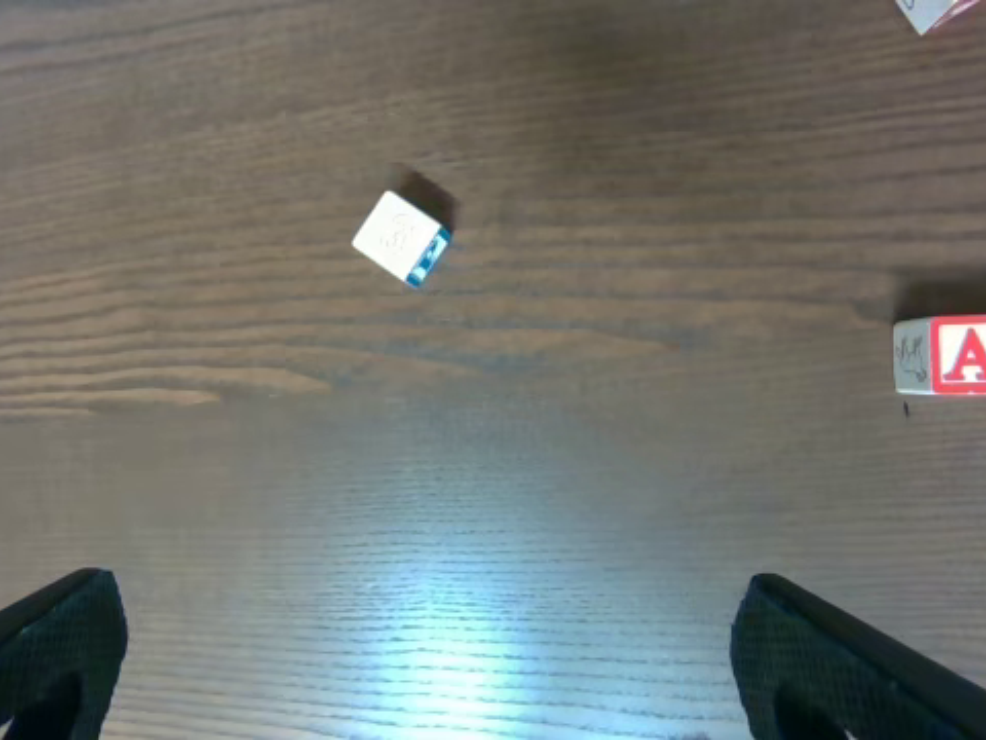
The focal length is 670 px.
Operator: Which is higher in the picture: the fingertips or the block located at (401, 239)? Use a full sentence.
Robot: The block located at (401, 239) is higher in the picture.
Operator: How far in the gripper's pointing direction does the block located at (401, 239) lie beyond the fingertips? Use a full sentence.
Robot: Ignoring sideways offset, the block located at (401, 239) is ahead of the fingertips along the gripper's pointing direction by 0.221 m.
